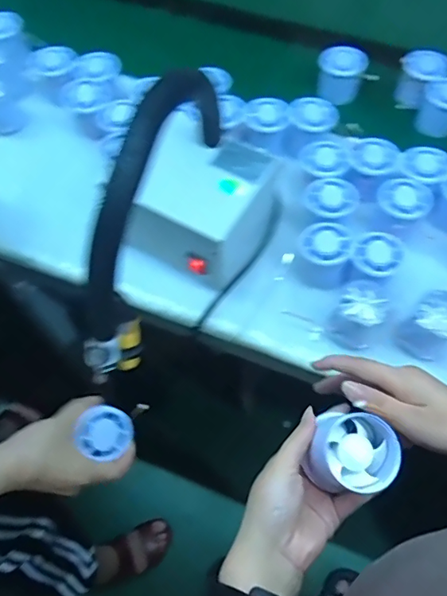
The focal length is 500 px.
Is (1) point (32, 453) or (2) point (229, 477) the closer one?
(1) point (32, 453)

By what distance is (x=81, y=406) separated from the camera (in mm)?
504

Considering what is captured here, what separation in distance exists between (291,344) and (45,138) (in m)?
0.472

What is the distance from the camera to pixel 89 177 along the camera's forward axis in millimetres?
770

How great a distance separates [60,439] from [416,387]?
0.327 meters

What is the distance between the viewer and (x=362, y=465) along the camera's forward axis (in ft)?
1.100

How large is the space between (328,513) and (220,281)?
0.298 metres

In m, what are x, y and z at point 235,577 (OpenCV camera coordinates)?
(0.008, 0.173, 0.301)

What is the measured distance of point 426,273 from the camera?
608 mm

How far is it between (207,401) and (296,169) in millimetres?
688

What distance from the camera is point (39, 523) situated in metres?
0.810

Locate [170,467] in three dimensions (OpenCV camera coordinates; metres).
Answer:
(-0.125, 0.402, 1.161)

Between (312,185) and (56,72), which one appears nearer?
(312,185)

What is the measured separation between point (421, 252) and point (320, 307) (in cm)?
14.2

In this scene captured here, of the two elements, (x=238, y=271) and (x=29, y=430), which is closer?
(x=29, y=430)

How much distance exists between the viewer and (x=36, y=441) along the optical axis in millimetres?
459

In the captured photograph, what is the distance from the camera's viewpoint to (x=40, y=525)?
80.4 cm

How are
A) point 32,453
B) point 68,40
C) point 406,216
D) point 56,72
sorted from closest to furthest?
1. point 32,453
2. point 406,216
3. point 56,72
4. point 68,40

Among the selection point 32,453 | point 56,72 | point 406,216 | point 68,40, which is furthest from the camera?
point 68,40

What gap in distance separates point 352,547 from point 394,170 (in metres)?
0.910

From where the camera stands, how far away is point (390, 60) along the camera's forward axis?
0.788 meters

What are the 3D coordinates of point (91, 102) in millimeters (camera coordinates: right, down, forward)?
(-173, -256, 671)

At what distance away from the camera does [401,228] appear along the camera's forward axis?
566mm
